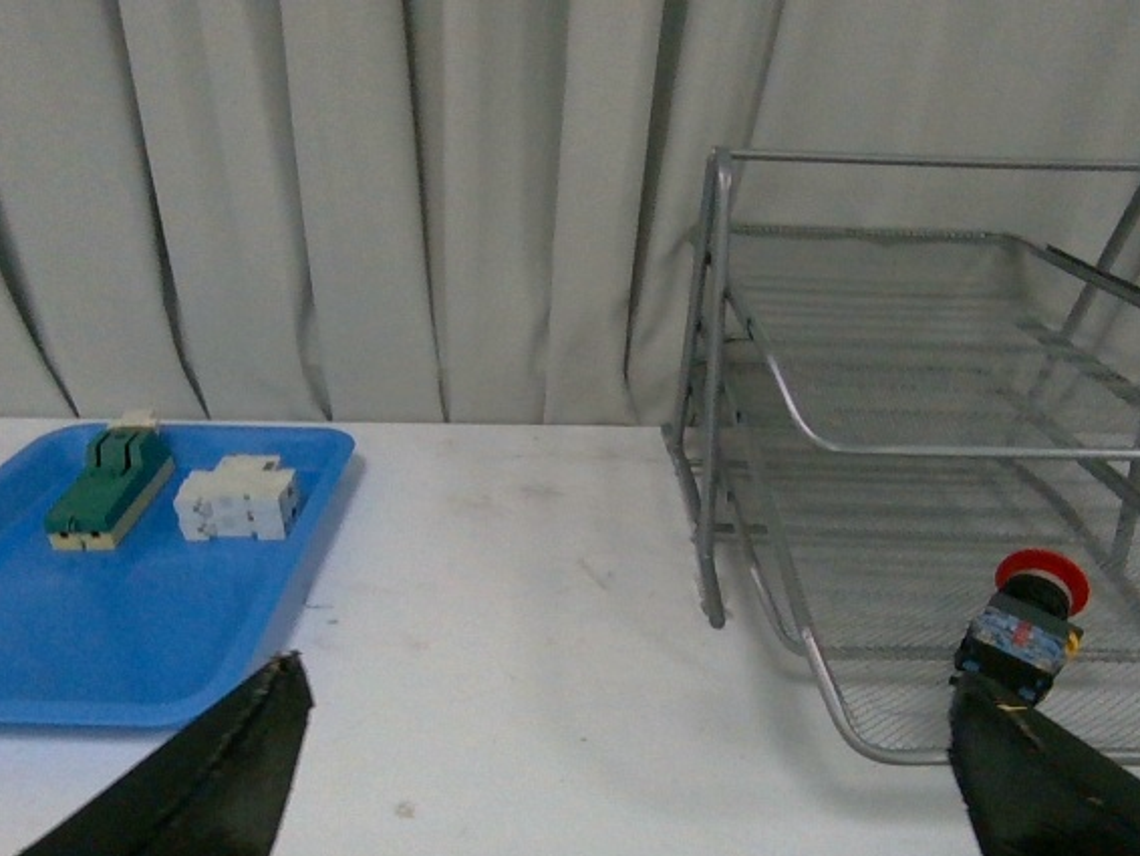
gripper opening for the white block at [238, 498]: 8.3 centimeters
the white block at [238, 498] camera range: 56.4 centimeters
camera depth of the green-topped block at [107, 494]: 57.6 centimeters
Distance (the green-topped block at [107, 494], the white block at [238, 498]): 10.1 centimeters
